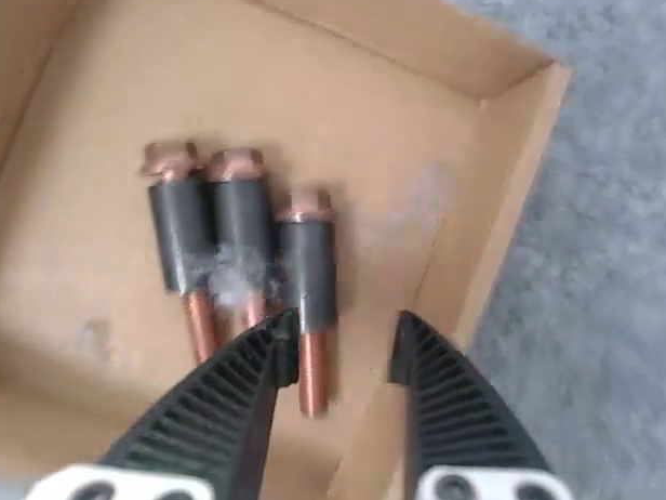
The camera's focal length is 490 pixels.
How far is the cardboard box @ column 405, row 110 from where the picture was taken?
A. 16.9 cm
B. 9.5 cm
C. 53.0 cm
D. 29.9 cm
A. 16.9 cm
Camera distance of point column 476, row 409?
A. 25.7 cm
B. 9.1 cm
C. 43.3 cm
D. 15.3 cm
B. 9.1 cm
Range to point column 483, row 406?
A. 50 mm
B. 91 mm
B. 91 mm
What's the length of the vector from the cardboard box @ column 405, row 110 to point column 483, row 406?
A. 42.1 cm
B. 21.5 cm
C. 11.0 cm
C. 11.0 cm
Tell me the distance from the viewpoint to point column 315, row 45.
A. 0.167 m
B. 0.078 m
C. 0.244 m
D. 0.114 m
A. 0.167 m
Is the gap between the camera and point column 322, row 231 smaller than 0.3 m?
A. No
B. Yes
B. Yes
